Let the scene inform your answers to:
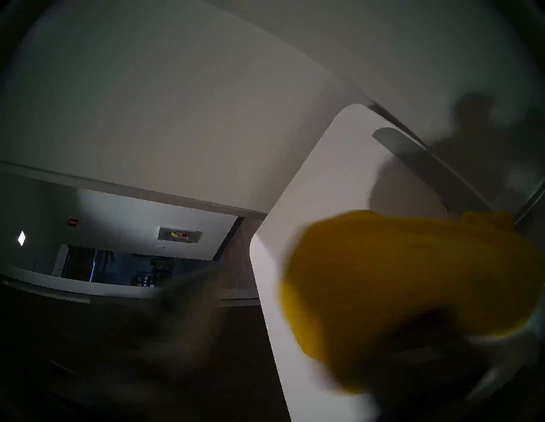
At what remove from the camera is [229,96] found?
39.5 cm

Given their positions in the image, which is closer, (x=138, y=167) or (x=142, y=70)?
(x=142, y=70)

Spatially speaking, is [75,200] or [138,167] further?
[75,200]

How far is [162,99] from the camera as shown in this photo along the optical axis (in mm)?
365

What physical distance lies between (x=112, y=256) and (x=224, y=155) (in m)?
3.951

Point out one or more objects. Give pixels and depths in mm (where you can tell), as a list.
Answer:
- tabletop (324, 177): 401 mm
- cloth (398, 279)

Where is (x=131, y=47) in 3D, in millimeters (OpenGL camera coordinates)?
(-237, 279, -281)

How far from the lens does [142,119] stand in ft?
1.255

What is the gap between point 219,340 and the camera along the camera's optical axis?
116.2cm

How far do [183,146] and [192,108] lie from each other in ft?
0.302

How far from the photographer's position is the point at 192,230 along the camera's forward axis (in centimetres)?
306.4

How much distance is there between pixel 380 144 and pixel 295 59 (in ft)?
0.766

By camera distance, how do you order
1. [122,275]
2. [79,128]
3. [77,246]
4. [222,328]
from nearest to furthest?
[79,128] → [222,328] → [77,246] → [122,275]

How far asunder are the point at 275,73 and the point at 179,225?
288.0 cm

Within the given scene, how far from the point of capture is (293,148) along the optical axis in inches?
20.70

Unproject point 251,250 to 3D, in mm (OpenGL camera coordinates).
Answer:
(-59, -114, -601)

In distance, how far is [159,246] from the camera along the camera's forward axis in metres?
3.173

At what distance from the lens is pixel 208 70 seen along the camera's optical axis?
34.9 centimetres
